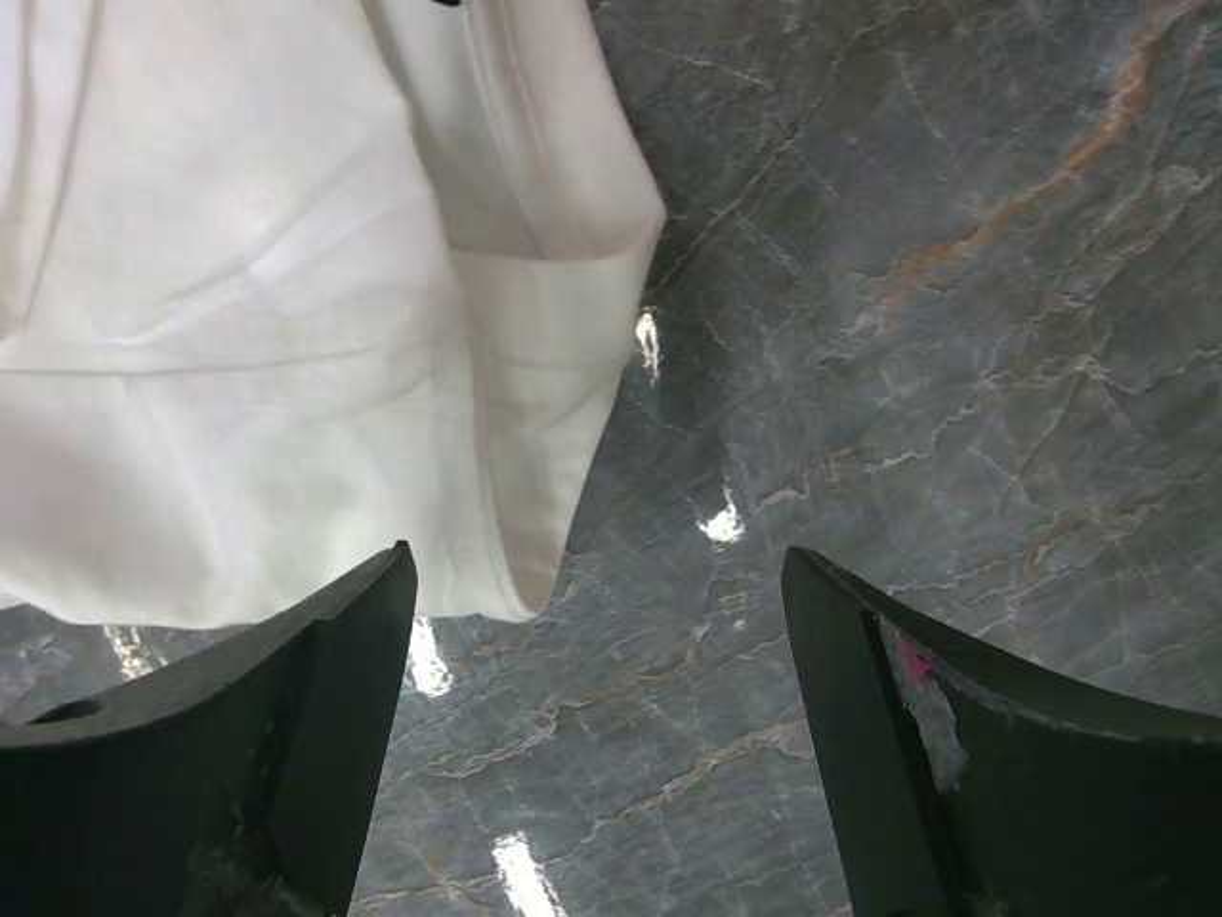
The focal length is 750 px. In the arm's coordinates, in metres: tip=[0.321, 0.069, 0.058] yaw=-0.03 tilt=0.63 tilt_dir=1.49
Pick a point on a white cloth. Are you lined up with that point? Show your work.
White cloth: at (329, 243)
Where the gripper would land if lowered vertically: (592, 498)
Gap right in the picture ≈ -0.058 m
Gap up in the picture ≈ 0.063 m
Picture right, in the arm's axes = (cos(yaw), sin(yaw)) = (cos(-0.03), sin(-0.03)) = (1.000, -0.030)
Picture up, in the arm's axes = (-sin(yaw), cos(yaw)) = (0.030, 1.000)
Move = gap right × picture right + gap up × picture up = -0.058 × (1.000, -0.030) + 0.063 × (0.030, 1.000) = (-0.056, 0.065) m
Target = tip + move = (0.321, 0.069) + (-0.056, 0.065) = (0.265, 0.134) m
Distance to move = √((-0.056)² + 0.065²) = 0.086 m
Lined up (within 0.02 m)? 0.086 ≥ 0.02, so no
